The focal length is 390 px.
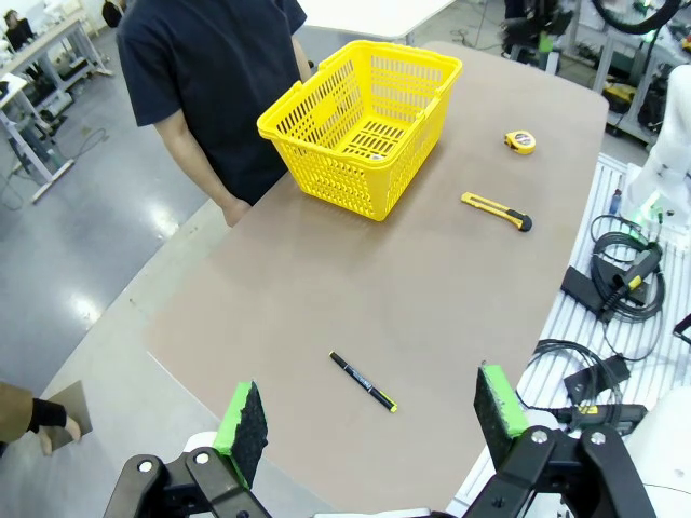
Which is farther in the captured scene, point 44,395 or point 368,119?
point 44,395

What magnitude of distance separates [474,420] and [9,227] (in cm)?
346.4

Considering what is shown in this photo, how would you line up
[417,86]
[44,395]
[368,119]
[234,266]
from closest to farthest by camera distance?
[234,266]
[417,86]
[368,119]
[44,395]

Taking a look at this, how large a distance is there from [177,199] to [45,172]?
56.80 inches

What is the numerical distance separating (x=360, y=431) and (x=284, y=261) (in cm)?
32.9

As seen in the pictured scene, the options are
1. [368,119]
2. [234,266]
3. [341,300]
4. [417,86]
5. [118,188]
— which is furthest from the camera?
[118,188]

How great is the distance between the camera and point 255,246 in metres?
0.731

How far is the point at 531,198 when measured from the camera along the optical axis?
0.716 meters

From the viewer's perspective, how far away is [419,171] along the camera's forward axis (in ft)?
2.574

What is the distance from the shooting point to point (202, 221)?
197.1cm

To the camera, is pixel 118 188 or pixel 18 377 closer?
pixel 18 377

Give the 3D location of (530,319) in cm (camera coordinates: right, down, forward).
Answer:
(30.5, 9.3, 58.5)

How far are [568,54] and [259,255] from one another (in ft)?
10.553

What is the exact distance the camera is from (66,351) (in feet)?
5.500

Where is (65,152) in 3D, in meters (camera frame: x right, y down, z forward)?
(-2.454, -0.975, 2.724)

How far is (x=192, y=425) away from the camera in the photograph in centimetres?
140.0

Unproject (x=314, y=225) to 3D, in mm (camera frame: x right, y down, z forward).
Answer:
(-56, -73, 740)

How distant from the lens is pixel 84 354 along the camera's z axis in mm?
1626

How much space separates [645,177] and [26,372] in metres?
2.843

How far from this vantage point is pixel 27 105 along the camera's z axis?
8.861ft

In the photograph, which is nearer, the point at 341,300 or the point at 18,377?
the point at 341,300

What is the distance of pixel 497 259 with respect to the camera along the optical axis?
2.143ft

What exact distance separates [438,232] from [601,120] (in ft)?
2.018
